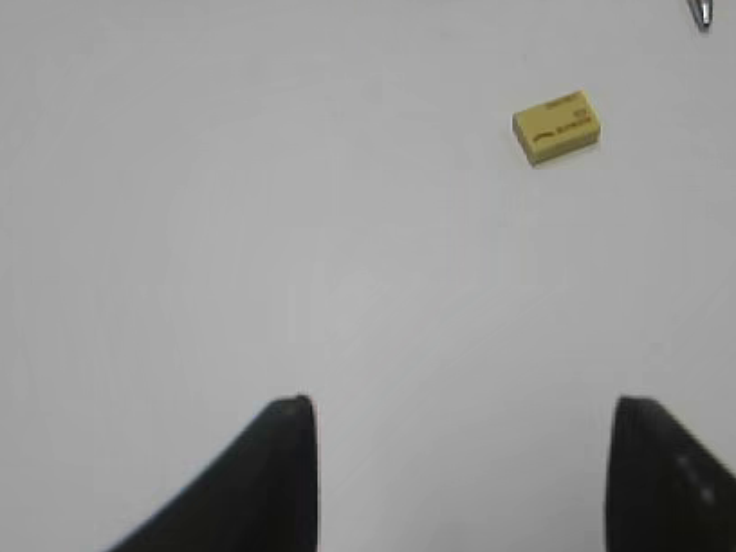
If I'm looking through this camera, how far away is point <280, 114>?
38.6cm.

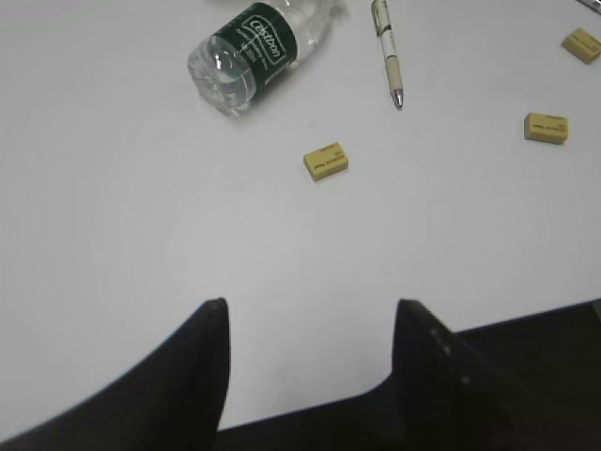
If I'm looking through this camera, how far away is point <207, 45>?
37.2cm.

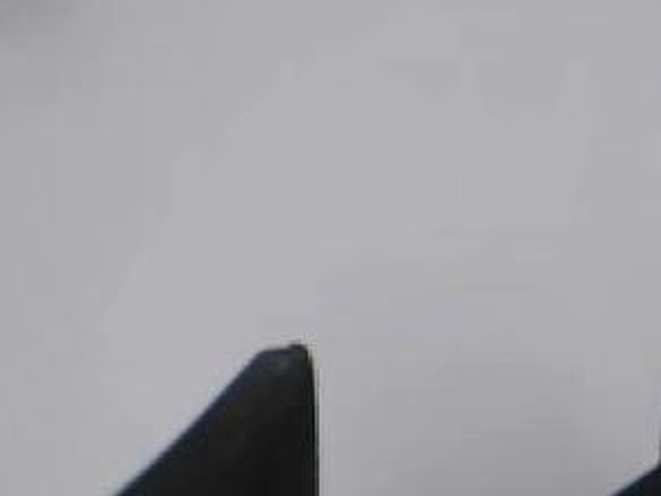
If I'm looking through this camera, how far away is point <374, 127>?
39.2cm.

